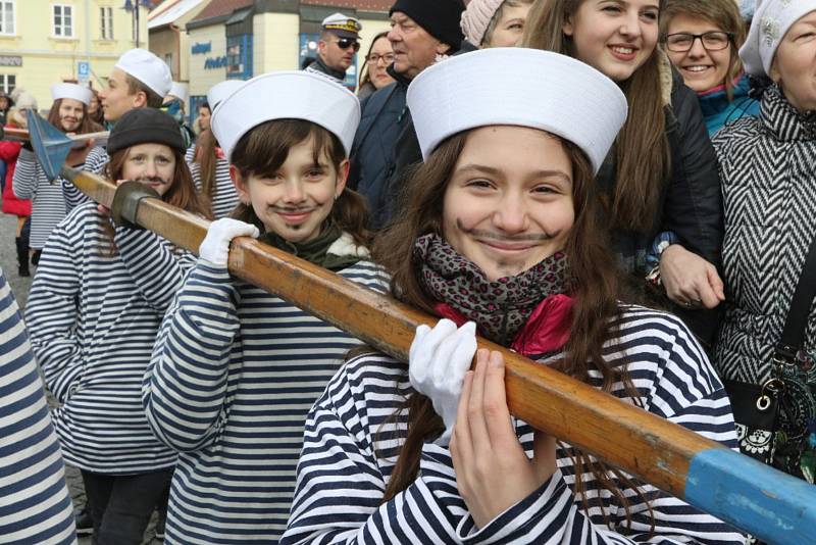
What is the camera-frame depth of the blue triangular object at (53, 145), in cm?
492.6
